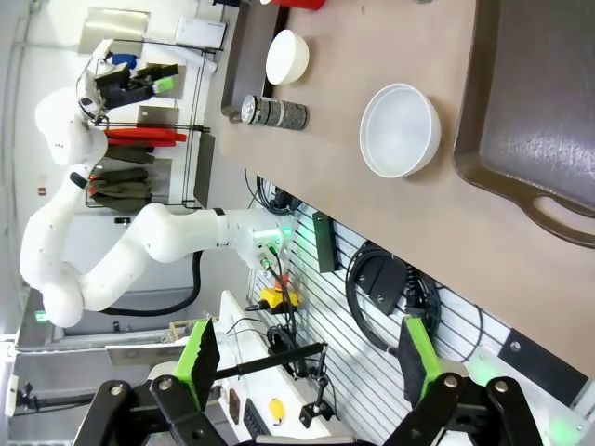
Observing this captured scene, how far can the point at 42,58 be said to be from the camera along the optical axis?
2.58 m

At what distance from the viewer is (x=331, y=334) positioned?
808 mm

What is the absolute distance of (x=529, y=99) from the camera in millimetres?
266

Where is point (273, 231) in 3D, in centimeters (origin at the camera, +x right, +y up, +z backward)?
(-7.0, -0.4, -94.7)

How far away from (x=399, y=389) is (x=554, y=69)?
0.62 m

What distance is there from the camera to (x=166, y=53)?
3.25m

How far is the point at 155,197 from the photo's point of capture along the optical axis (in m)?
3.93

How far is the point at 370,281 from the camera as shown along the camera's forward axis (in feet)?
2.19

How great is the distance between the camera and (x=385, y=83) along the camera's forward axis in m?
0.44

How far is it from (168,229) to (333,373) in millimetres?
556

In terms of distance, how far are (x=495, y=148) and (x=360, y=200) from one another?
0.748ft

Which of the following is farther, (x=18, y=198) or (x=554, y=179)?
(x=18, y=198)

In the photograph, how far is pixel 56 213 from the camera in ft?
2.06

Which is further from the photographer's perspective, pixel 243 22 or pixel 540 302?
pixel 243 22

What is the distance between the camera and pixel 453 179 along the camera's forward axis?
0.36 metres

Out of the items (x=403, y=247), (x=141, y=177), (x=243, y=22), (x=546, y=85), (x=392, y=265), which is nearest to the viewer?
(x=546, y=85)

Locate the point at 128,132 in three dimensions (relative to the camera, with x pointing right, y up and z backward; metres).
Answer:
(-1.932, 1.113, -3.394)

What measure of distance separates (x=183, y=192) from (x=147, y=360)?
344.7cm

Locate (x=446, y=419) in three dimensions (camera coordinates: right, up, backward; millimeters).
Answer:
(38, -48, -71)

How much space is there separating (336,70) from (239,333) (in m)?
0.90

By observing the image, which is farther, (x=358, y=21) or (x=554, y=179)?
(x=358, y=21)

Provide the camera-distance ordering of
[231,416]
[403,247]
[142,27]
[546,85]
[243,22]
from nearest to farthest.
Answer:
[546,85], [403,247], [243,22], [231,416], [142,27]

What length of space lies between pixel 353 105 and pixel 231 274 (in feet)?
9.79
